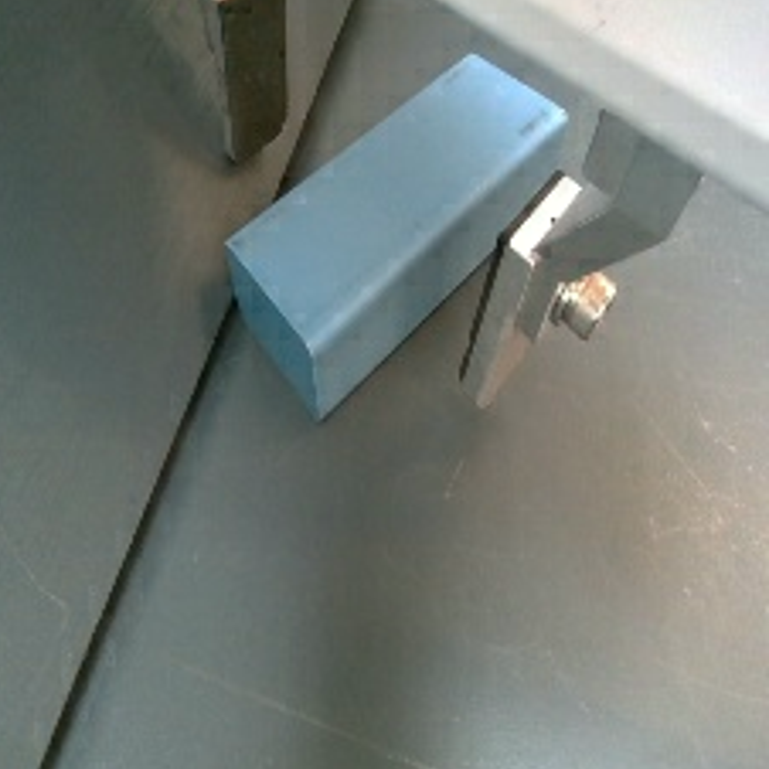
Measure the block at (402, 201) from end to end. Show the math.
Physical span ≈ 10.0 cm
Edges: (263, 341), (518, 86)
Span in the image = √((518 - 263)² + (341 - 86)²) = 361 px
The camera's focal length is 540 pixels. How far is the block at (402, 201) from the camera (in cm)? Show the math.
Distance = focal length · physical span / span in the image = 540 · 10.0 / 361 = 15.0 cm
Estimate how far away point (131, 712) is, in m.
0.116
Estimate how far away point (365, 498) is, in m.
0.135
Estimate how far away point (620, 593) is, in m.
0.119
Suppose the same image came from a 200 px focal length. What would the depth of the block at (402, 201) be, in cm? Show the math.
Distance = focal length · physical span / span in the image = 200 · 10.0 / 361 = 5.5 cm
